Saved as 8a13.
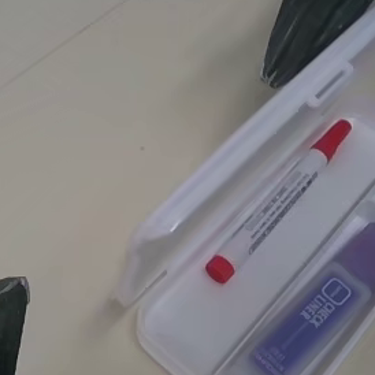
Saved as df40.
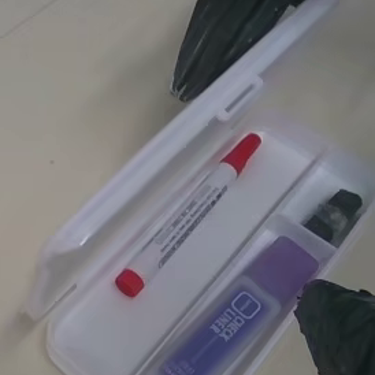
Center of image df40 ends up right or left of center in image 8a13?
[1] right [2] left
[1]
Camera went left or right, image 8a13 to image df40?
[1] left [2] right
[2]
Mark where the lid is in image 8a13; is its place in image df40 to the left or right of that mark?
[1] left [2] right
[1]
